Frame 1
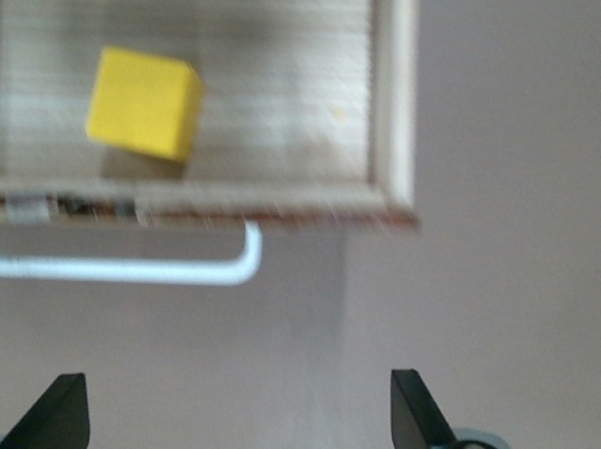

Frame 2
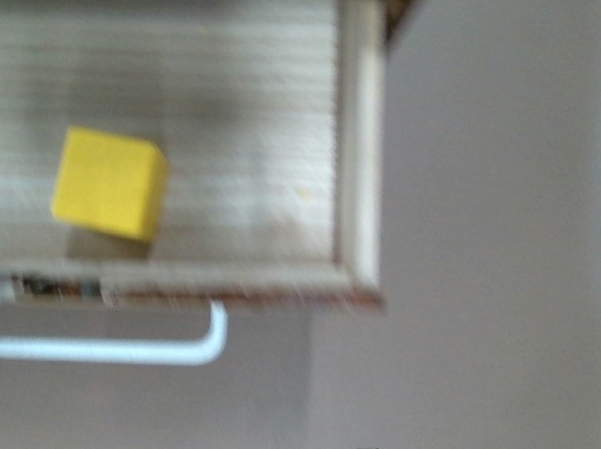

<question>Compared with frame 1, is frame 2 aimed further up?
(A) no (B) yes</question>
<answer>B</answer>
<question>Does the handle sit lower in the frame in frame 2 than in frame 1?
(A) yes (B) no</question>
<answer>A</answer>
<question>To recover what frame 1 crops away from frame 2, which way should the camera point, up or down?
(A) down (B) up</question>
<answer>B</answer>
